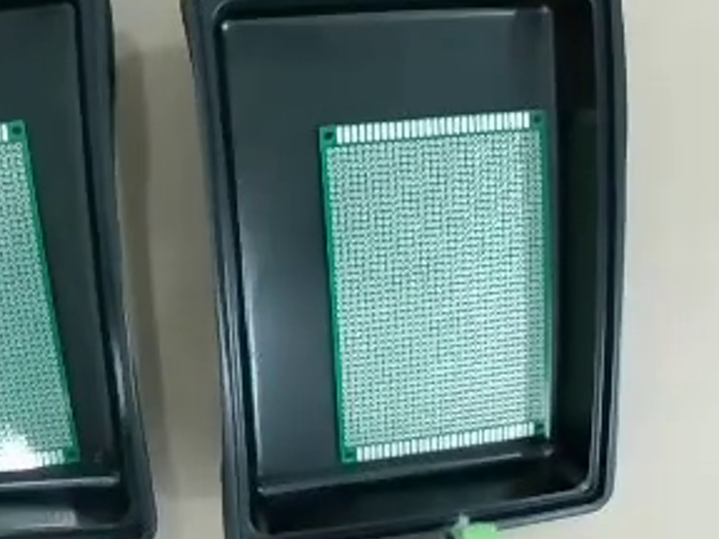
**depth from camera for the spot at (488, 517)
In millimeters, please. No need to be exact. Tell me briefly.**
Roughly 310 mm from the viewpoint.

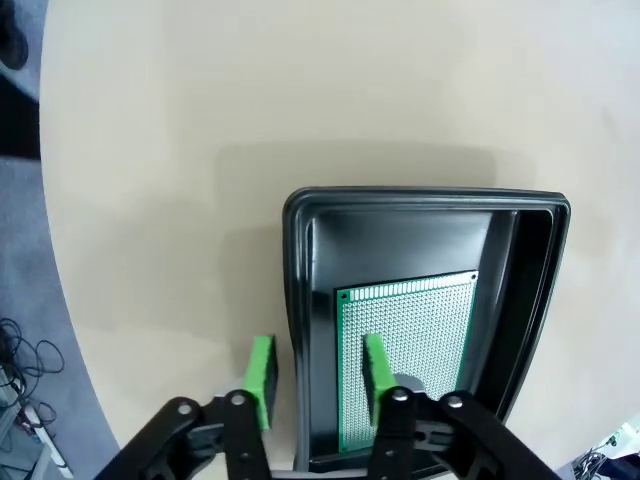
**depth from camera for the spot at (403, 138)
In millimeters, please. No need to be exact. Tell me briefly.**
Roughly 156 mm from the viewpoint.

